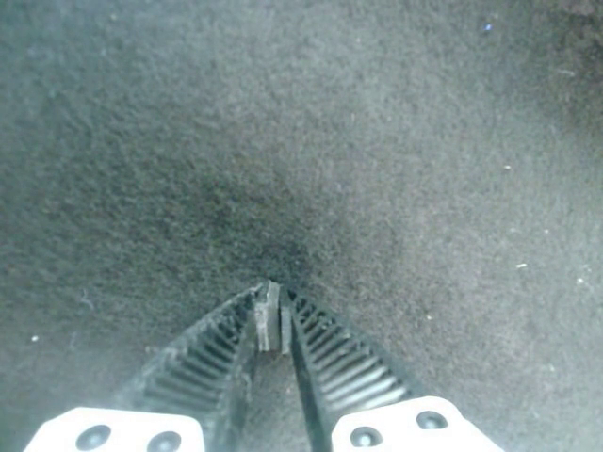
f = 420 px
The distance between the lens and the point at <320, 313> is 0.114 metres.
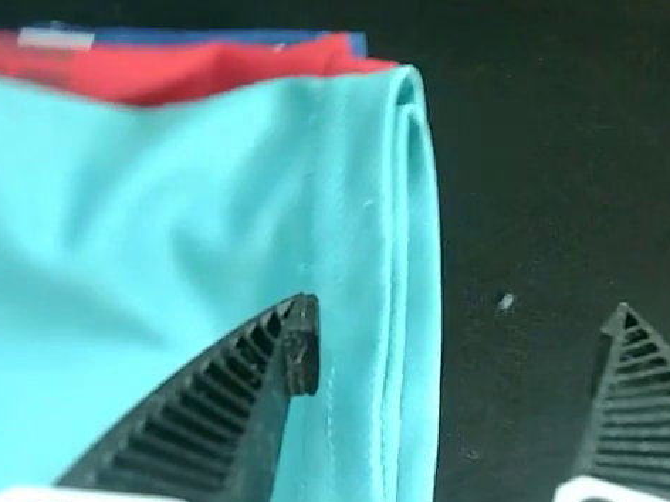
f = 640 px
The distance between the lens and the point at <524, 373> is 0.277 metres.
